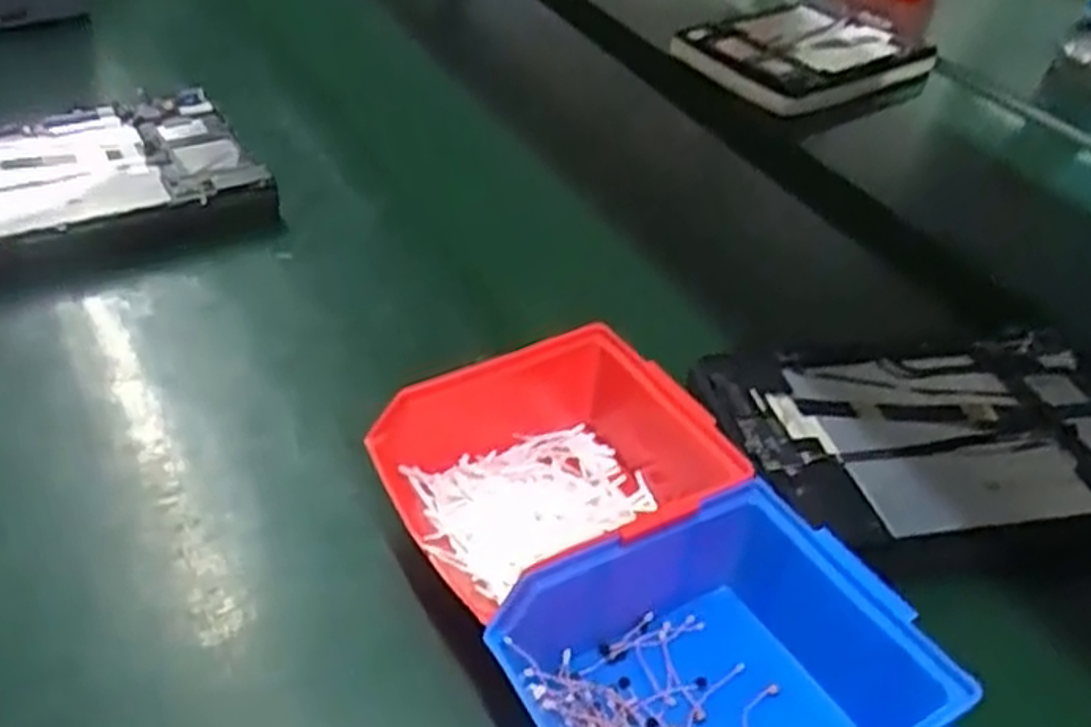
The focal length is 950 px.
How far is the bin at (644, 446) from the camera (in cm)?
43.9
